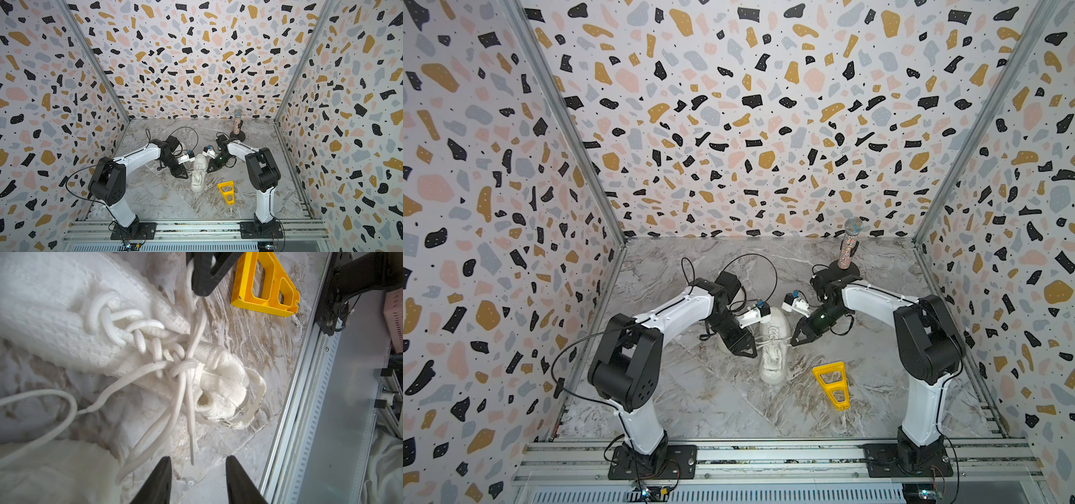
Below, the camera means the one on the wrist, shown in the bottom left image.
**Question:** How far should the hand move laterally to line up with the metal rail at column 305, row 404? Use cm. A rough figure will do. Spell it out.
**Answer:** right twenty-two centimetres

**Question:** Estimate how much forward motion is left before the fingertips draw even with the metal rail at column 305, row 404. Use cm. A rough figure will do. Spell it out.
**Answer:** eighteen centimetres

